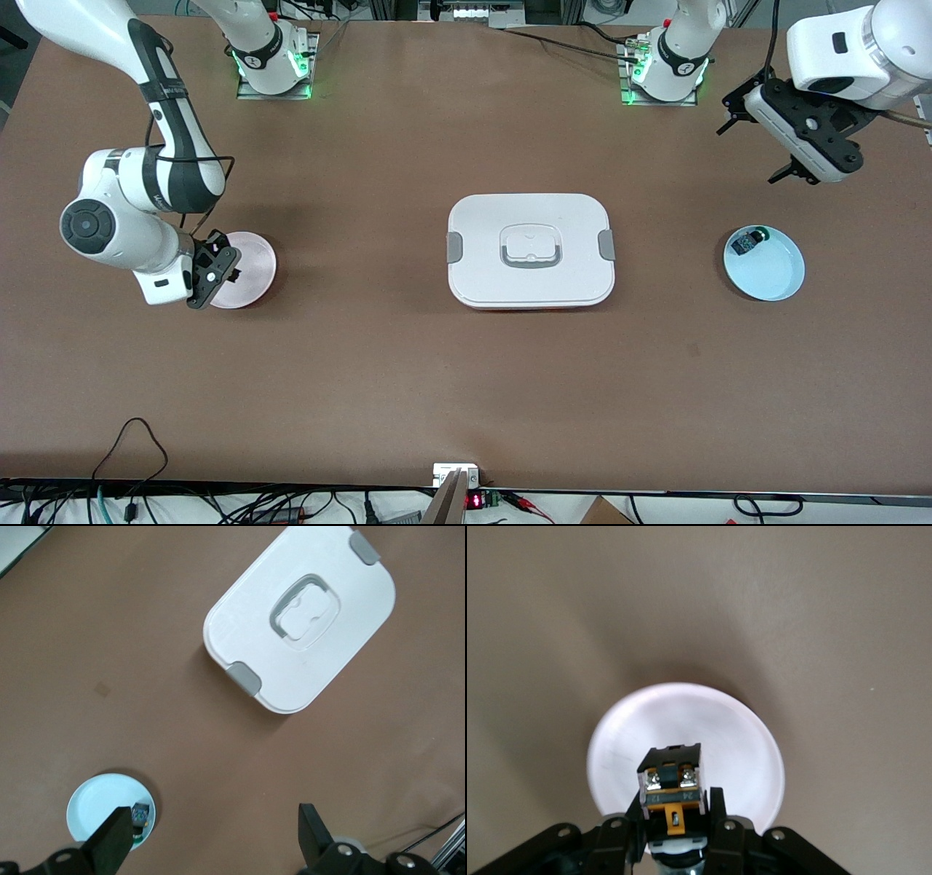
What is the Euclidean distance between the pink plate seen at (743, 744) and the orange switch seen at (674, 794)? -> Around 14.4 centimetres
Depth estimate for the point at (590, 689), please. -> Around 27.1 centimetres
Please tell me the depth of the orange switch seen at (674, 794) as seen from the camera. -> Around 12.6 centimetres
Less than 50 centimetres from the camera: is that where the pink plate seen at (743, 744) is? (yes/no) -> Yes
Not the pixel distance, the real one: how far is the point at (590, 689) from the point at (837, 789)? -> Around 25.7 centimetres
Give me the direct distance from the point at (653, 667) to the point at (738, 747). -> Around 10.8 centimetres
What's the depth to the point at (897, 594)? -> Around 22.5 centimetres
